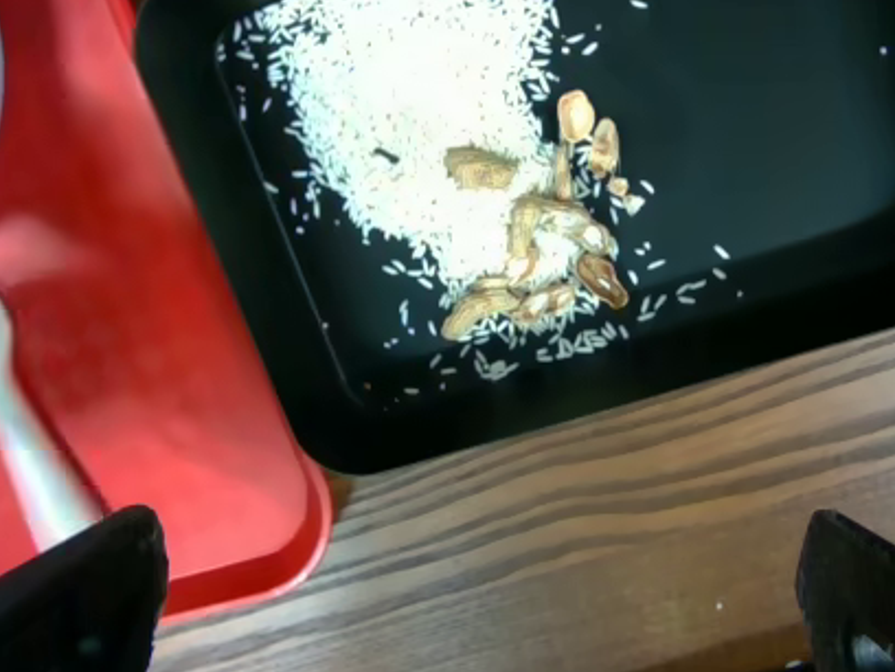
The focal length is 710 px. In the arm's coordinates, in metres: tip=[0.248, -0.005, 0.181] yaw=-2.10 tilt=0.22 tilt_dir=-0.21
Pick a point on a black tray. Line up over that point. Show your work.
Black tray: at (839, 150)
Where the gripper would land: (516, 270)
Error right in the picture ~ 0.117 m
Error up in the picture ~ 0.046 m
Picture right, in the arm's axes = (cos(yaw), sin(yaw)) = (cos(-2.10), sin(-2.10)) = (-0.505, -0.863)
Picture up, in the arm's axes = (-sin(yaw), cos(yaw)) = (0.863, -0.505)
Move = error right * picture right + error up * picture up = 0.117 * (-0.505, -0.863) + 0.046 * (0.863, -0.505) = (-0.019, -0.124) m
New position = tip + move = (0.248, -0.005) + (-0.019, -0.124) = (0.229, -0.129) m
Length of the move = sqrt((-0.019)**2 + (-0.124)**2) = 0.125 m
Lined up before the move (within 0.02 m)? 0.125 >= 0.02, so no
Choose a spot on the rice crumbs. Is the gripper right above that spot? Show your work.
Rice crumbs: at (422, 86)
Where the gripper would land: (516, 270)
Error right in the picture ~ -0.035 m
Error up in the picture ~ 0.068 m
Picture right, in the arm's axes = (cos(yaw), sin(yaw)) = (cos(-2.10), sin(-2.10)) = (-0.505, -0.863)
Picture up, in the arm's axes = (-sin(yaw), cos(yaw)) = (0.863, -0.505)
Move = error right * picture right + error up * picture up = -0.035 * (-0.505, -0.863) + 0.068 * (0.863, -0.505) = (0.076, -0.004) m
New position = tip + move = (0.248, -0.005) + (0.076, -0.004) = (0.324, -0.009) m
Length of the move = sqrt(0.076**2 + (-0.004)**2) = 0.076 m
Lined up (within 0.02 m)? 0.076 >= 0.02, so no
